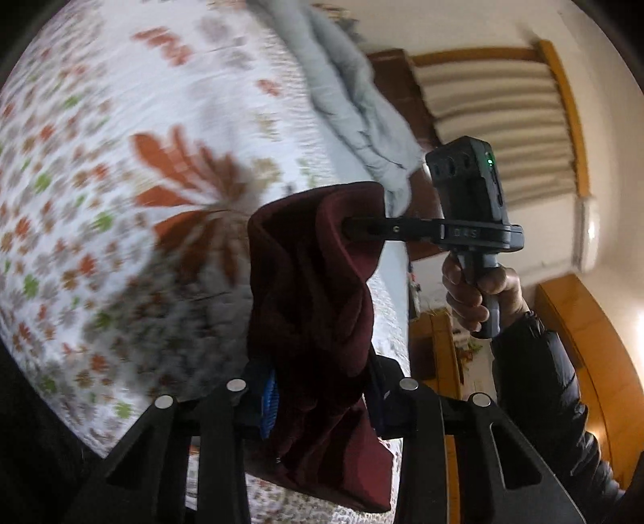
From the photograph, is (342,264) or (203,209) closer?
(342,264)

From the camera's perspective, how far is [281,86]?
406 mm

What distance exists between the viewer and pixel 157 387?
120 millimetres

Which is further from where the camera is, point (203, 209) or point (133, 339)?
point (203, 209)

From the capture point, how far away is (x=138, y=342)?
11.7cm

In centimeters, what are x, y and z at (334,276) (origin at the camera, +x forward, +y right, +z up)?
(10.2, 0.5, -0.1)

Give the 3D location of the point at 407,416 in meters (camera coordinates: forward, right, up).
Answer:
(0.065, 0.027, -0.045)

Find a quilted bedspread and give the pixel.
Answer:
(121,169)

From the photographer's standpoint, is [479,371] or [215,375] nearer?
[215,375]

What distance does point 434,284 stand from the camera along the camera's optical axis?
232.2cm

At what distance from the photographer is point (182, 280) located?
153 mm

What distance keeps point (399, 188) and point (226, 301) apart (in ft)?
4.741

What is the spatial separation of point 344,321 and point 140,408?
0.140 meters

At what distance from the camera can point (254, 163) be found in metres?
0.265

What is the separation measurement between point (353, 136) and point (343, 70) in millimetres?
321

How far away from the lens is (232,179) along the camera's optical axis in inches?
8.68

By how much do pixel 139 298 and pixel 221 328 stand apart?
7.1cm

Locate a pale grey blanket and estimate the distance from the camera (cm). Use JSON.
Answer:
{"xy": [354, 109], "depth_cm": 80.8}

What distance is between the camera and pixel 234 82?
0.236 m
